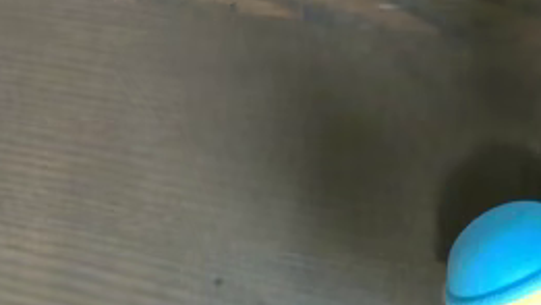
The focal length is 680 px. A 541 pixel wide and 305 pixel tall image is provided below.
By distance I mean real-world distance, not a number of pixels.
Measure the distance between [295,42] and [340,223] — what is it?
80mm

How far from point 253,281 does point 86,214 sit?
79mm

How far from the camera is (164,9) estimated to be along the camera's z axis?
0.31 metres

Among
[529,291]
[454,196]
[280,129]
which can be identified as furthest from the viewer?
[280,129]

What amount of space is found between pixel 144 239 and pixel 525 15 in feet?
0.60

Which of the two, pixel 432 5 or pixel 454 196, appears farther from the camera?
pixel 432 5

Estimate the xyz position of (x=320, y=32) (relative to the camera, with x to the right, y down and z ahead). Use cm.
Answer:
(2.2, -5.0, 29.3)

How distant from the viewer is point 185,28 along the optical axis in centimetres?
30.5

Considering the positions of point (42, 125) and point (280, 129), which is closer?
point (280, 129)

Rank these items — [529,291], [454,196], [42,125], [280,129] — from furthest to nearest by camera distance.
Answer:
[42,125], [280,129], [454,196], [529,291]

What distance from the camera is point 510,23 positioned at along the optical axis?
27.7cm

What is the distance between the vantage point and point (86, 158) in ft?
0.98

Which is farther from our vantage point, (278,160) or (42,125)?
(42,125)

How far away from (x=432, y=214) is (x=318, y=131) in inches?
2.29

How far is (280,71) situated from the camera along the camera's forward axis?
29.2 cm

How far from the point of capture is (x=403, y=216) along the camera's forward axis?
26.6cm

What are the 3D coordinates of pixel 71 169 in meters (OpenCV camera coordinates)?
(-0.086, 0.008, 0.299)

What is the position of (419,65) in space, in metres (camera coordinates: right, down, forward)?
(0.062, -0.036, 0.280)

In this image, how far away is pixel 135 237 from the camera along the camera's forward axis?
28.5 cm

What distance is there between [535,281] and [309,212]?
100 mm

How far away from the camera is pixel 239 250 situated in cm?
27.5

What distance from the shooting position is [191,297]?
27.4 centimetres

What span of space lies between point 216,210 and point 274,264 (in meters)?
0.03
